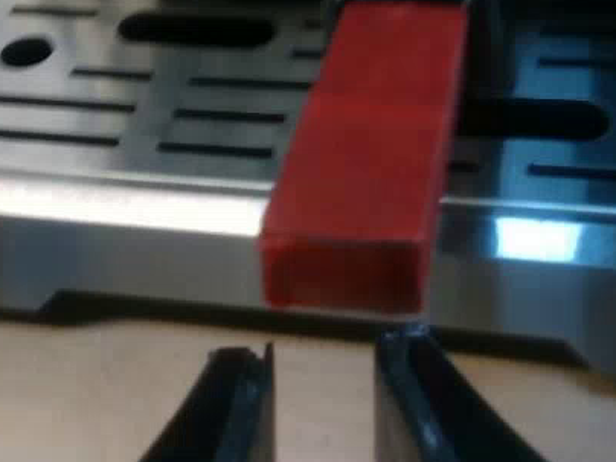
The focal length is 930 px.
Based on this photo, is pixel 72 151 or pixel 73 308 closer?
pixel 72 151

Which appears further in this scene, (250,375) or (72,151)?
(72,151)

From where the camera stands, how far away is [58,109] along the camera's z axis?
29.9cm

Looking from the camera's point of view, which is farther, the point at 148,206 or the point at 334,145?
the point at 148,206

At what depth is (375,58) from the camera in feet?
0.439

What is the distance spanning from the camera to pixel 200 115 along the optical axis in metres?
0.290

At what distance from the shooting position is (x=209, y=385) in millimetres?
102

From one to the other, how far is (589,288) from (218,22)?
158 mm

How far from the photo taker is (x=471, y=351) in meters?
0.288

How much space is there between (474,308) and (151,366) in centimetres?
10.6

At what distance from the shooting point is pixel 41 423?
28.9 centimetres

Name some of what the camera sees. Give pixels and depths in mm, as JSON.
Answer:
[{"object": "holder", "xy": [365, 163], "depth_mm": 120}, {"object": "drip tray", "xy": [37, 102], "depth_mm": 305}, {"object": "espresso machine", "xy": [113, 217], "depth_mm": 271}]

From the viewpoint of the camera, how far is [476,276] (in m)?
0.251

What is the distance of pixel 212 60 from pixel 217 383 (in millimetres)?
219

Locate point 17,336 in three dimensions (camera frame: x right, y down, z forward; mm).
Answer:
(-96, 35, 312)

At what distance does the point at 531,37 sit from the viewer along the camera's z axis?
296mm

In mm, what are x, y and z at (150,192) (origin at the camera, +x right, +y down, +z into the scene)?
(-46, -11, 271)

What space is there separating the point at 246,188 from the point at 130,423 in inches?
3.18
